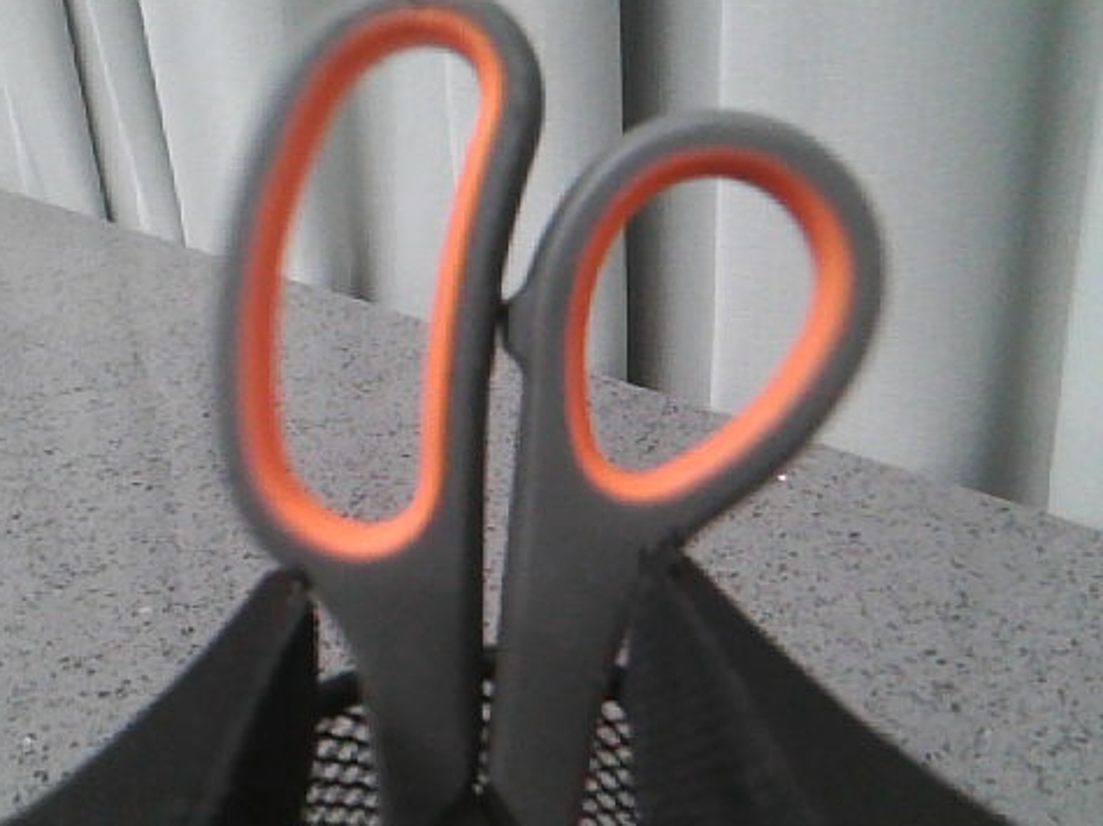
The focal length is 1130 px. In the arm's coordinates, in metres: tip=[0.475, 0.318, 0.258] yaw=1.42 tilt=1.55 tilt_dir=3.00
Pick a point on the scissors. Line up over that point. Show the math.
Scissors: pixel (395, 578)
Going straight down, the gripper lands at: (486, 644)
Gap right in the picture ≈ -0.009 m
Gap up in the picture ≈ -0.003 m
Picture right, in the arm's axes = (cos(yaw), sin(yaw)) = (cos(1.42), sin(1.42)) = (0.150, 0.989)
Picture up, in the arm's axes = (-sin(yaw), cos(yaw)) = (-0.989, 0.150)
Move = gap right × picture right + gap up × picture up = -0.009 × (0.150, 0.989) + (-0.003) × (-0.989, 0.150) = (0.002, -0.009) m
Goal = tip + move = (0.475, 0.318) + (0.002, -0.009) = (0.477, 0.309) m
Distance to move = √(0.002² + (-0.009)²) = 0.009 m
Lined up before the move (within 0.02 m)? 0.009 < 0.02, so yes
